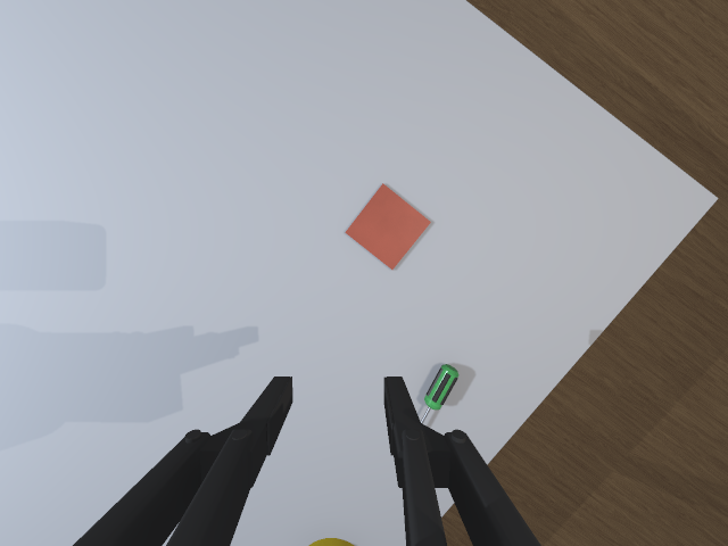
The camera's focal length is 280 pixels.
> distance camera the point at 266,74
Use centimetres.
I'd estimate 30 cm.
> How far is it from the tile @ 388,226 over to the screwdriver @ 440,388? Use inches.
Roughly 7 in in a straight line.
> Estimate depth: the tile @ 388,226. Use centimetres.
I'd say 31 cm.
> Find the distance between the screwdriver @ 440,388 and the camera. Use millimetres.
Approximately 312 mm.
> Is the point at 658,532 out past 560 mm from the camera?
yes
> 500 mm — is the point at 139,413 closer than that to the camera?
yes
